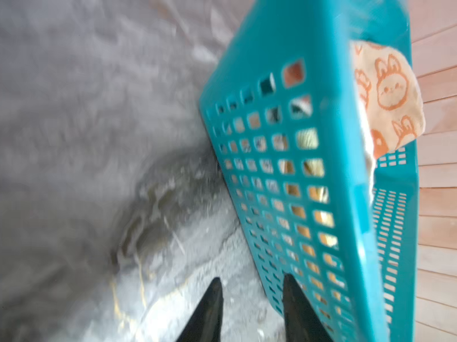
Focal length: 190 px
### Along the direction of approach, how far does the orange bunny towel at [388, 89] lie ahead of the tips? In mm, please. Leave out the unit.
206

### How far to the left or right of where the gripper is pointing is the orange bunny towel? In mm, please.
180 to the right

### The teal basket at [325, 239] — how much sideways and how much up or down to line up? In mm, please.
34 to the right, 24 up

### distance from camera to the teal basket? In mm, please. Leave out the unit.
88

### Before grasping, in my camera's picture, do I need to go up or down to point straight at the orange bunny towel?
up

